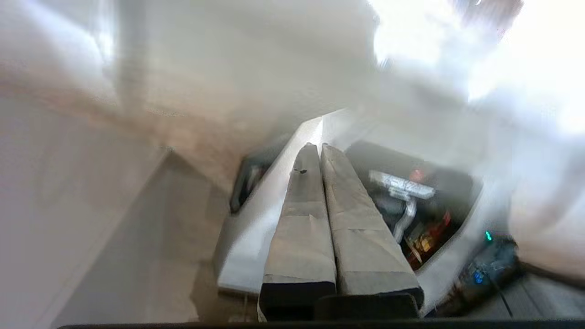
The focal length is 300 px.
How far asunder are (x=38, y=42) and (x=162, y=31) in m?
0.290

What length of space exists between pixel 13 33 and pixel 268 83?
1.881ft

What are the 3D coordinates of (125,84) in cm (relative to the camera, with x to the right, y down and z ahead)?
(-41.0, -20.8, 72.6)

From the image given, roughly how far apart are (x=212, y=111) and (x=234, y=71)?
12.7cm

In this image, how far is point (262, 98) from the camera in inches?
28.23

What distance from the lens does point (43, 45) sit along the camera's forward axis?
2.210 feet

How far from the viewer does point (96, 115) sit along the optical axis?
780mm

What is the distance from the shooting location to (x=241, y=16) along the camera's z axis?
0.621m

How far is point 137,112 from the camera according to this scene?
768 millimetres

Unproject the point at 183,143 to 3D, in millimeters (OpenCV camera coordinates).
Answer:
(-300, -69, 816)

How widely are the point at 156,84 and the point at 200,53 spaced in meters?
0.145

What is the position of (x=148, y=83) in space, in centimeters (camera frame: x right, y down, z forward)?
(-35.2, -20.8, 72.1)

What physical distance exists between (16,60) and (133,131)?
0.952ft

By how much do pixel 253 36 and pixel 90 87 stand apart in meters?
0.435

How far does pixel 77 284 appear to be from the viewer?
1.594 feet

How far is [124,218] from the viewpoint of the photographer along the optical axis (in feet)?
2.070

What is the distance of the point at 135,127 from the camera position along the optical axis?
0.793 meters

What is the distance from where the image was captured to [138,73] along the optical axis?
2.324ft
